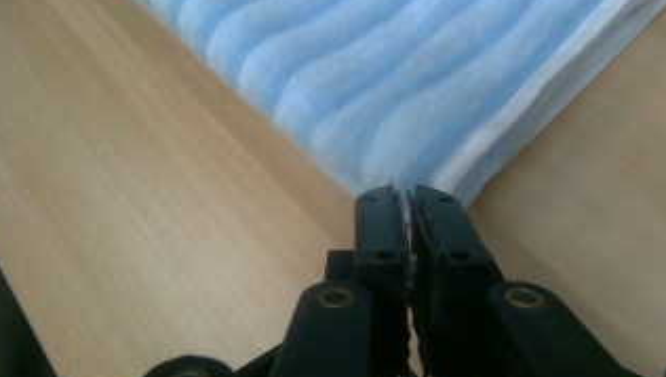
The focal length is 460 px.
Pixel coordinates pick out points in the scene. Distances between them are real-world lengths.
(1) Now find how far the point at x=481, y=245 is from the point at x=308, y=266. Roughly is fine. Reply in plain English.
Solution: Best guess: 8 cm.
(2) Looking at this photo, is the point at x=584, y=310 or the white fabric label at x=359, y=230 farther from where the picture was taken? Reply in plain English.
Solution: No white fabric label in view, so I can't say.
(3) If I'm looking through this camera, how far away is the cloth at x=397, y=49? Roughly is fine. Reply in plain English.
Solution: It's roughly 16 cm from the lens.
